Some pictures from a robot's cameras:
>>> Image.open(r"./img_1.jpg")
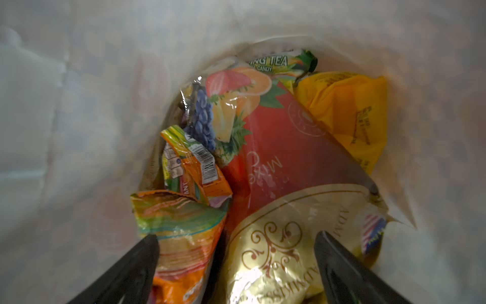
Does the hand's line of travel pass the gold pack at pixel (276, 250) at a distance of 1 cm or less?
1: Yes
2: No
2

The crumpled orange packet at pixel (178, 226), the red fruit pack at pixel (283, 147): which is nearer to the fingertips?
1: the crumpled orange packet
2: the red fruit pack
1

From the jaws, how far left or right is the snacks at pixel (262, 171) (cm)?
Right by 1.7 cm.

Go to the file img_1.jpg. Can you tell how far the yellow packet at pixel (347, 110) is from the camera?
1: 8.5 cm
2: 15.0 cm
2

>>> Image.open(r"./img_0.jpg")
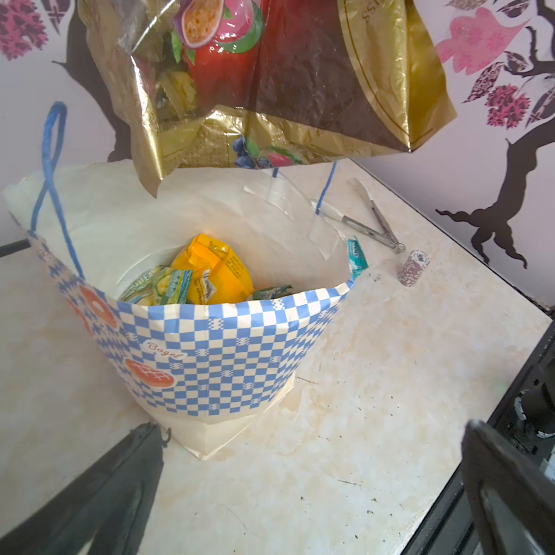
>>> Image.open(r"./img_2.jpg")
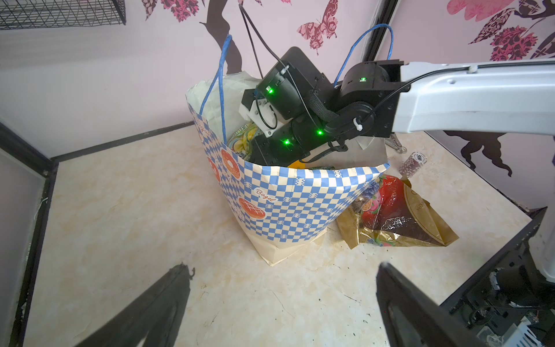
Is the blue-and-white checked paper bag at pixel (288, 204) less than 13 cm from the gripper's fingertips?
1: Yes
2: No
2

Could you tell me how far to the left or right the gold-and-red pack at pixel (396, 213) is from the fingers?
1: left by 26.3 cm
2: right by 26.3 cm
2

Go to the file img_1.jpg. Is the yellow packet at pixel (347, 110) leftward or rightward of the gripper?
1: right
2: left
1

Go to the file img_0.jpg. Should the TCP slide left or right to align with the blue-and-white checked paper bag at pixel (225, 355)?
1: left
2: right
1

